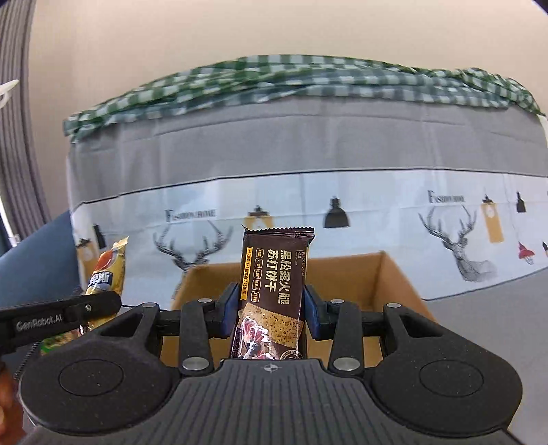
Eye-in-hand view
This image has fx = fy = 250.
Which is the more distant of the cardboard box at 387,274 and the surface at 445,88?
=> Farther: the surface at 445,88
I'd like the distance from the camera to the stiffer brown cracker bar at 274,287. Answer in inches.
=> 5.4 inches, roughly.
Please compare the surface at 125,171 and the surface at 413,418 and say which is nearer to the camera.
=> Pretty sure it's the surface at 413,418.
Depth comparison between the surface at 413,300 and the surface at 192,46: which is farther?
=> Probably the surface at 192,46.
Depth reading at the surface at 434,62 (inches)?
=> About 23.1 inches from the camera.
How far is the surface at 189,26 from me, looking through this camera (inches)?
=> The depth is 22.4 inches.
